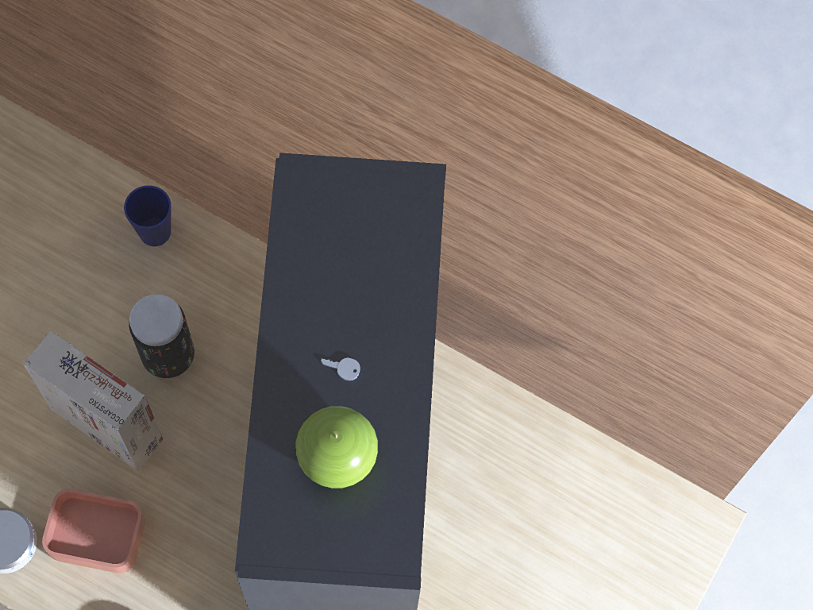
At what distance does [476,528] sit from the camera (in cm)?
234.1

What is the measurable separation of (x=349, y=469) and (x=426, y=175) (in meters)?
0.36

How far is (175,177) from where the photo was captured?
3.23 m

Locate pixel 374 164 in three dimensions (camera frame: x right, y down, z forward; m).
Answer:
(-0.035, -0.153, 1.828)

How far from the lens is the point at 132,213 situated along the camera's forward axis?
2.43 meters

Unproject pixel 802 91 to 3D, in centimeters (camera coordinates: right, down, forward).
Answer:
(83.2, -44.8, 354.5)

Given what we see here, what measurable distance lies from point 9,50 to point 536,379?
1.15 meters

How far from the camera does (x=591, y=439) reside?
2.39 metres

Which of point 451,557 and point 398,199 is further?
point 451,557

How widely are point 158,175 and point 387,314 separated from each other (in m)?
1.60

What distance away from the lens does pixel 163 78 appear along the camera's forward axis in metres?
2.82

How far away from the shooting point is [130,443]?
7.369ft

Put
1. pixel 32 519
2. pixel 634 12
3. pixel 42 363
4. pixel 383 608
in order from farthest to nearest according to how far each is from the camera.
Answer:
pixel 634 12 > pixel 32 519 > pixel 42 363 > pixel 383 608

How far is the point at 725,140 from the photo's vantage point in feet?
11.49

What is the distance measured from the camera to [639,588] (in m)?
2.32

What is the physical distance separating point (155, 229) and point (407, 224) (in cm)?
69.1

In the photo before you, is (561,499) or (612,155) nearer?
(612,155)
